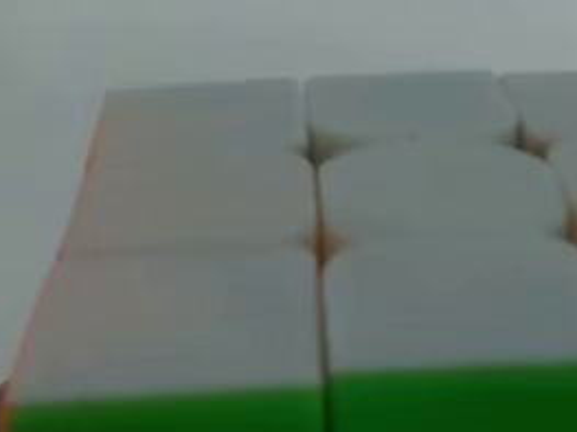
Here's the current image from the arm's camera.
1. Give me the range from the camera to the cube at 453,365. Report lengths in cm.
It's 7.5 centimetres away.
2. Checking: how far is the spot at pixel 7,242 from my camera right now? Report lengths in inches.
Roughly 9.8 inches.
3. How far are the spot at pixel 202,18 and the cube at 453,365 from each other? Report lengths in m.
Best guess: 0.180 metres.
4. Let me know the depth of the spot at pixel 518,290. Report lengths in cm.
8.2 centimetres or so.
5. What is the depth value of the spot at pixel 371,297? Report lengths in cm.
Approximately 8.2 centimetres.
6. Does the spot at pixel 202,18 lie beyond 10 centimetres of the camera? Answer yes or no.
Yes.
